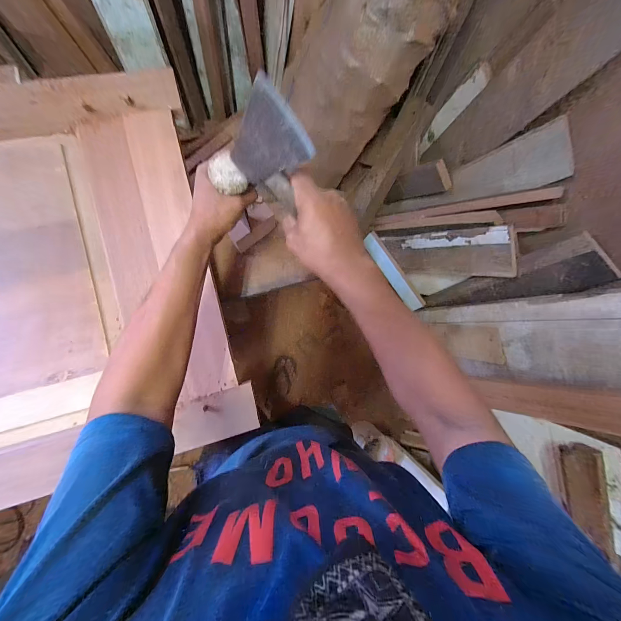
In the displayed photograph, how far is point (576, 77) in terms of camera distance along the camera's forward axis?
2.470 feet

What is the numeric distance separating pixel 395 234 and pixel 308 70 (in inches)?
28.00

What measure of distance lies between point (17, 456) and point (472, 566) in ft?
2.685

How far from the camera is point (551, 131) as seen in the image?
2.768 ft

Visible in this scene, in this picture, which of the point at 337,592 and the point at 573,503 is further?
the point at 573,503

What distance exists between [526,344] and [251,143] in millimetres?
1053

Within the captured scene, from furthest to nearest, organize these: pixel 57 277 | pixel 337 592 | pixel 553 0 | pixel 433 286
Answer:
pixel 433 286 > pixel 553 0 > pixel 57 277 > pixel 337 592

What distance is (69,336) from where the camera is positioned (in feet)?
1.847

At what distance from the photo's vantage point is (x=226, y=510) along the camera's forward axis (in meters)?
0.293

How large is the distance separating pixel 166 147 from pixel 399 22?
0.691 m

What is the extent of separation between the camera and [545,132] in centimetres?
85.6

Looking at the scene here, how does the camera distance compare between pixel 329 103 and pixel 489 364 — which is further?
pixel 489 364

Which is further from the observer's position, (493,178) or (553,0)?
(493,178)

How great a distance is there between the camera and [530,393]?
98.0cm

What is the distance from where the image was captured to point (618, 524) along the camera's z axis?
0.827m

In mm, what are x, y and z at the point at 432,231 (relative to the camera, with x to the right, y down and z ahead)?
(499, -322, 1150)

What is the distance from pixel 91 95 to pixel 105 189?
0.657ft

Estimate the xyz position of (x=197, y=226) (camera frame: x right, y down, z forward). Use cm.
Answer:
(-15.3, -11.4, 38.1)

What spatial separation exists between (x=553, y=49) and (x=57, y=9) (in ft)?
4.370

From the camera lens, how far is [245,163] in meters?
0.334

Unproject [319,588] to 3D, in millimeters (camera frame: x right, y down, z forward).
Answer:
(6, 177, 182)

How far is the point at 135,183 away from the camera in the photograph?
0.593m

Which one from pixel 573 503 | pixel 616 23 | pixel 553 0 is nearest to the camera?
pixel 616 23
